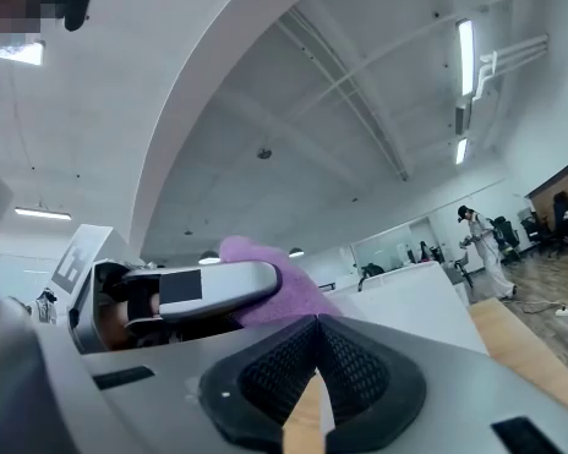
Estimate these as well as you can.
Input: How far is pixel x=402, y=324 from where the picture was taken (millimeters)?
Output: Somewhere near 109 millimeters.
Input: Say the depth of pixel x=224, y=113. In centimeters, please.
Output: Somewhere near 253.8 centimeters.
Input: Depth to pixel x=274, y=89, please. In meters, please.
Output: About 2.302 meters from the camera.
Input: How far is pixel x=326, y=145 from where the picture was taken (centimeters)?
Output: I'd estimate 352.5 centimeters.
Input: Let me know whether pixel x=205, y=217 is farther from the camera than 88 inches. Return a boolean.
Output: True
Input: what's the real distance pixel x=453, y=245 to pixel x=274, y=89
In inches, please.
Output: The distance is about 240.3 inches.
